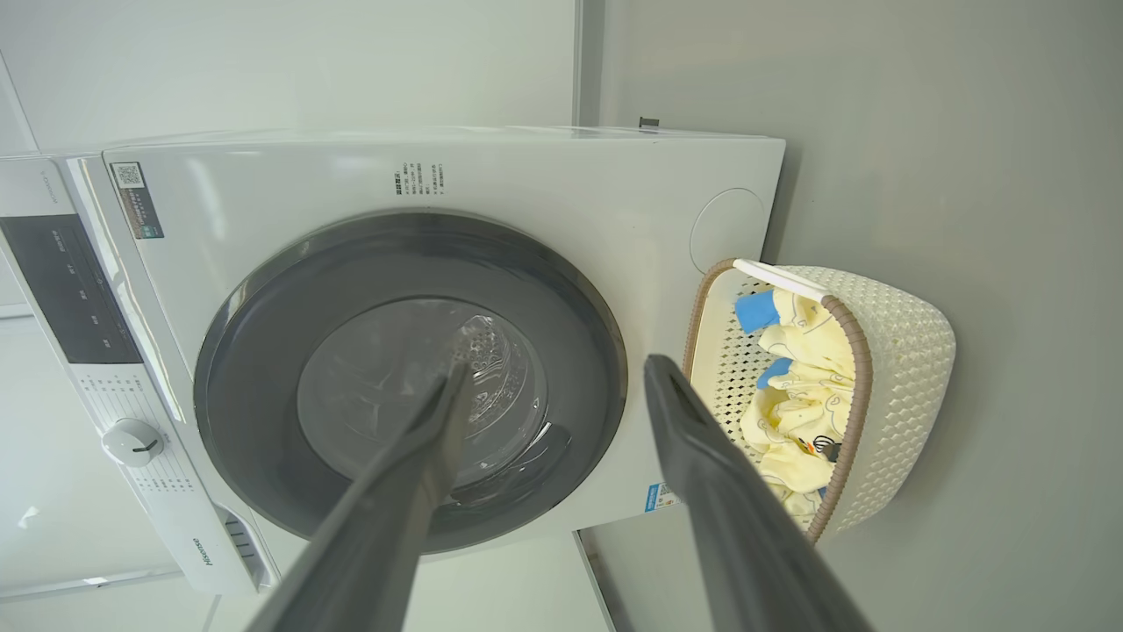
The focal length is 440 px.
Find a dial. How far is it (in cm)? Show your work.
Location: (131, 441)
Edges: (116, 421), (149, 463)
Apparent size = √((149 - 116)² + (463 - 421)²) = 53 px
True size ≈ 5.3 cm
Depth = focal length × true size / apparent size = 440 × 5.3 / 53 = 44.0 cm
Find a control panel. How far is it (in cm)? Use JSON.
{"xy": [70, 290], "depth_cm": 36.8}
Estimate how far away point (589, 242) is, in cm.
48.0
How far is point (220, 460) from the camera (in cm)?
43.7
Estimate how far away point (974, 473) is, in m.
0.372
